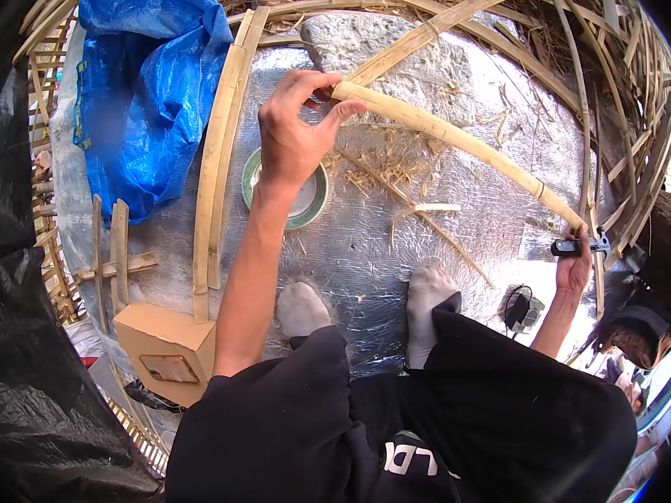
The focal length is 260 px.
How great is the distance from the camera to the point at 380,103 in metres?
0.245

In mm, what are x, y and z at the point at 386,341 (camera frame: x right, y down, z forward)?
(104, 181, 487)

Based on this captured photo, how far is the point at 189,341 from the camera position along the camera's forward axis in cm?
41.7

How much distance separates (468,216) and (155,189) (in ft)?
1.550

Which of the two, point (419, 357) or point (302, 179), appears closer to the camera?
point (302, 179)

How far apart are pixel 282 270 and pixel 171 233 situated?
23.8 cm

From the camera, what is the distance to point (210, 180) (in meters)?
0.365

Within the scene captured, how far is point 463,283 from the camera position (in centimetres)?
42.4

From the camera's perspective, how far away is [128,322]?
1.331ft

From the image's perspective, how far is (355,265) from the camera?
422 mm

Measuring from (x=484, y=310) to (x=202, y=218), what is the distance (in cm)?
55.3

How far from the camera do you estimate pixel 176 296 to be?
0.479 meters

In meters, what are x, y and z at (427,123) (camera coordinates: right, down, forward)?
(0.105, -0.145, 0.253)

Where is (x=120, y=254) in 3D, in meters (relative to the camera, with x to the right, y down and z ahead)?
(-0.440, 0.009, 0.393)

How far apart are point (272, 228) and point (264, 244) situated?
20mm

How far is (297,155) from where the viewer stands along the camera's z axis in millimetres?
244

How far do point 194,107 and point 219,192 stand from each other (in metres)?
0.161

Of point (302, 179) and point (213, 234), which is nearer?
point (302, 179)

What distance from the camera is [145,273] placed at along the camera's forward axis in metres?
0.465

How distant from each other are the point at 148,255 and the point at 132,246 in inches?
3.30

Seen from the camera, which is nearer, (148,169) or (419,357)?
(148,169)
